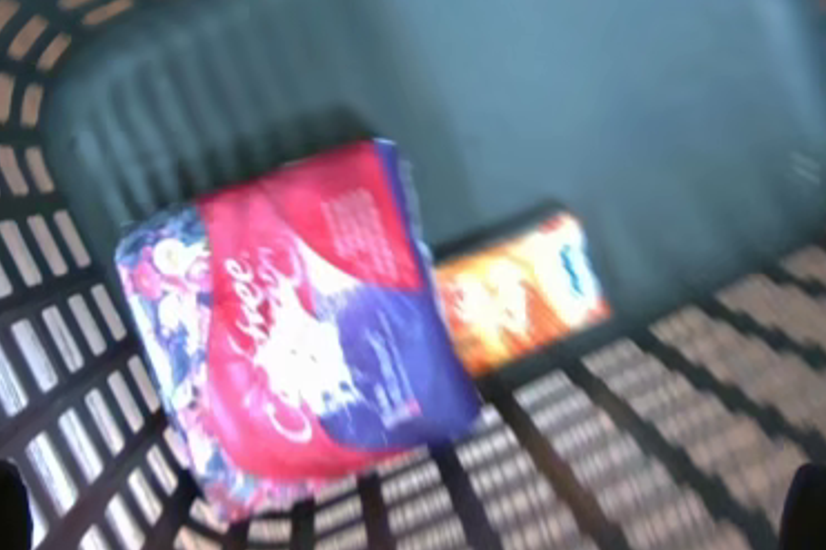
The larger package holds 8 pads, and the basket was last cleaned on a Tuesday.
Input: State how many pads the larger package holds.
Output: The larger package holds 8 pads.
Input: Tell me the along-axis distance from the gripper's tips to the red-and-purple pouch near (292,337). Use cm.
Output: 17.1 centimeters.
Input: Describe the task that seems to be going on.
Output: Packaged items seem to be getting placed into or picked out of a basket.
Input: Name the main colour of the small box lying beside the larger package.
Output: Orange
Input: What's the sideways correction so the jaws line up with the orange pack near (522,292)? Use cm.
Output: Right by 5.9 centimeters.
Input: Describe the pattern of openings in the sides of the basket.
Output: Rows of elongated slots
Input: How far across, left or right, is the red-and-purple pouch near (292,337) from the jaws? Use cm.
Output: Left by 4.0 centimeters.
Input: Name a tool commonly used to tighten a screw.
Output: A screwdriver
